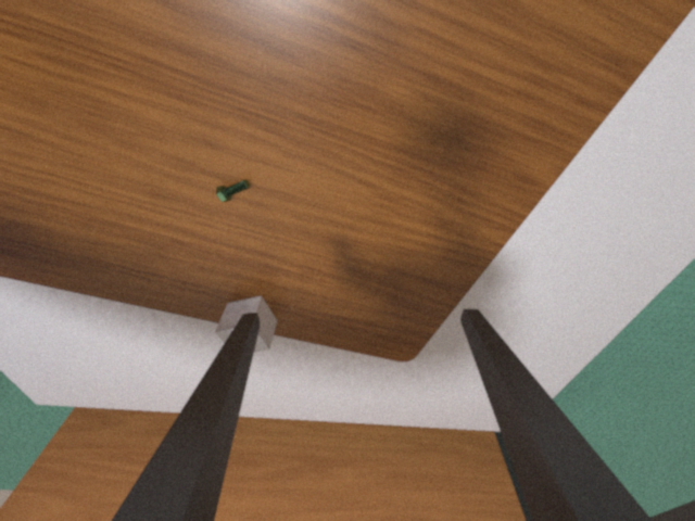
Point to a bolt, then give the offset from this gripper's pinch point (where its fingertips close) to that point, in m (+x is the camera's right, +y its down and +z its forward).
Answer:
[231, 190], offset (-0.101, -0.082, 0.111)

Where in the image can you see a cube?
[243,307]

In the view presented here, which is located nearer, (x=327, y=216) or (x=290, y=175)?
(x=290, y=175)

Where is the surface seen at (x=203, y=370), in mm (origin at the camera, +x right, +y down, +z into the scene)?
(-202, 155, 420)

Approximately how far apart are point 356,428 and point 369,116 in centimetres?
58.0

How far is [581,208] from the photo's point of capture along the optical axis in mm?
263

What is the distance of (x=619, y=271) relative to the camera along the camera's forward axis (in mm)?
306

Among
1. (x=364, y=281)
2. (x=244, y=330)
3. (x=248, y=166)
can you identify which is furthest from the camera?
(x=364, y=281)

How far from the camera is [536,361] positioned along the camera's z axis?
15.76 inches

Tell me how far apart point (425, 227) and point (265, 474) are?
0.517 meters

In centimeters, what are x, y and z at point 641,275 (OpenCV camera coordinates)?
(30.2, 1.5, 30.8)

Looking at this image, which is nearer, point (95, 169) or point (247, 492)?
point (95, 169)

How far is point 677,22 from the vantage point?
18.5cm

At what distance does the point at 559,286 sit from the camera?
318mm

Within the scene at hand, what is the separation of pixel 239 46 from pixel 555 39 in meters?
0.203

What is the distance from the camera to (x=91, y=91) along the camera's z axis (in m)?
0.211

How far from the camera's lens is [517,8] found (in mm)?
182

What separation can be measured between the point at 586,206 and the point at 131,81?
14.59 inches

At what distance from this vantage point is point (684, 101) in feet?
0.695
